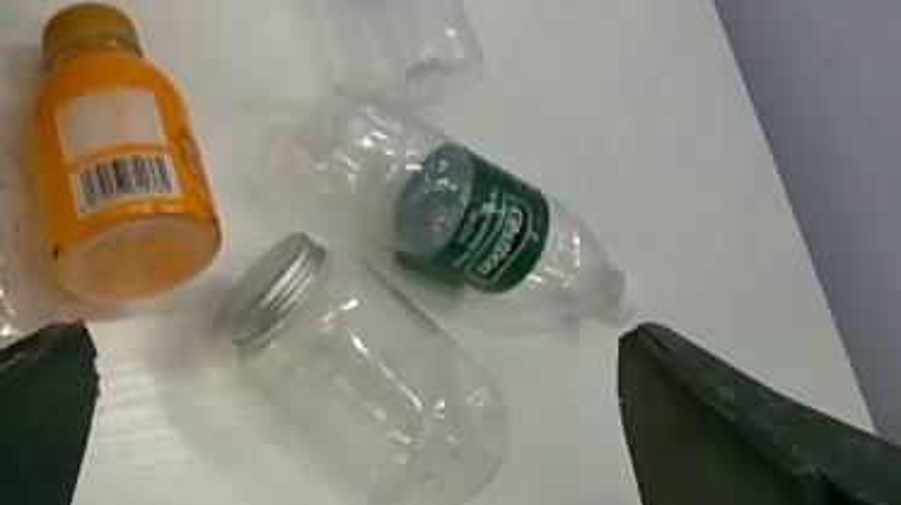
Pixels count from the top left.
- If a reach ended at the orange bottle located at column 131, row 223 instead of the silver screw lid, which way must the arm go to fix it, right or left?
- Right
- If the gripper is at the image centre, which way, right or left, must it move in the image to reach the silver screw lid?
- Left
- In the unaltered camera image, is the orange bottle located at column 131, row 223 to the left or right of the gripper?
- Left
